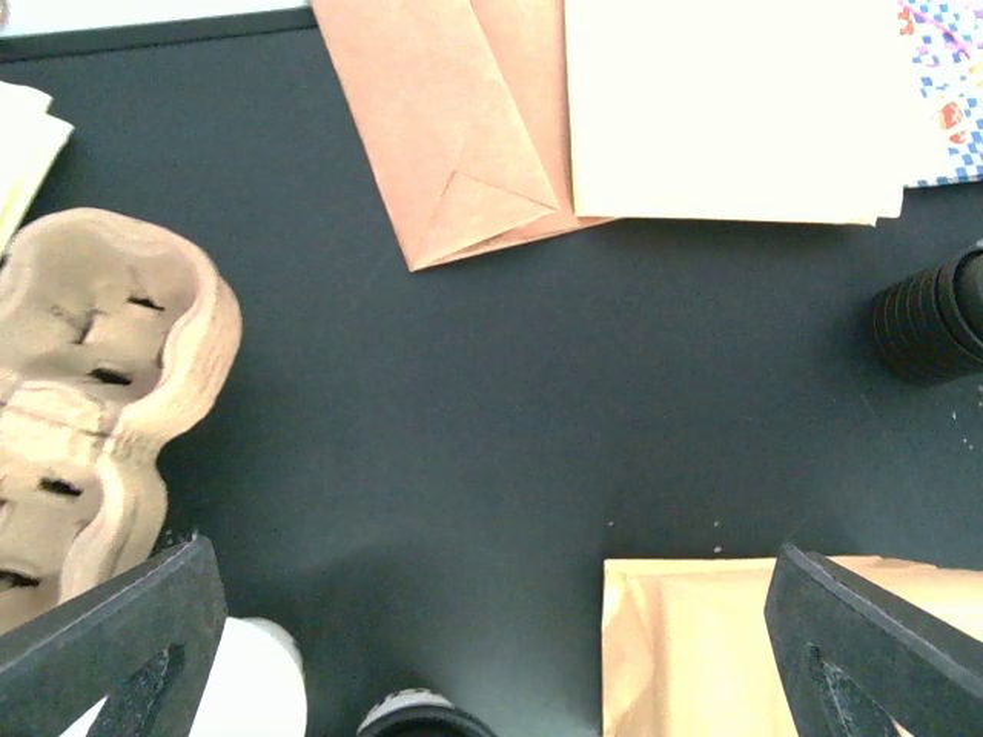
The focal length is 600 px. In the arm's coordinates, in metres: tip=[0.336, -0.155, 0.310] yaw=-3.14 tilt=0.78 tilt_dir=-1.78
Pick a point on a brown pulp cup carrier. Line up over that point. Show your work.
Brown pulp cup carrier: at (120, 323)
Spot straight below the gripper: (400, 568)
Offset right in the image: about -0.167 m
Offset up in the image: about 0.128 m
Image right, in the arm's axes = (cos(yaw), sin(yaw)) = (cos(-3.14), sin(-3.14)) = (-1.000, -0.002)
Image up, in the arm's axes = (-sin(yaw), cos(yaw)) = (0.002, -1.000)
Move = offset right * image right + offset up * image up = -0.167 * (-1.000, -0.002) + 0.128 * (0.002, -1.000) = (0.167, -0.128) m
New position = tip + move = (0.336, -0.155) + (0.167, -0.128) = (0.503, -0.283) m
Length of the move = sqrt(0.167^2 + (-0.128)^2) = 0.210 m
Lined up already (within 0.02 m)? 0.210 >= 0.02, so no
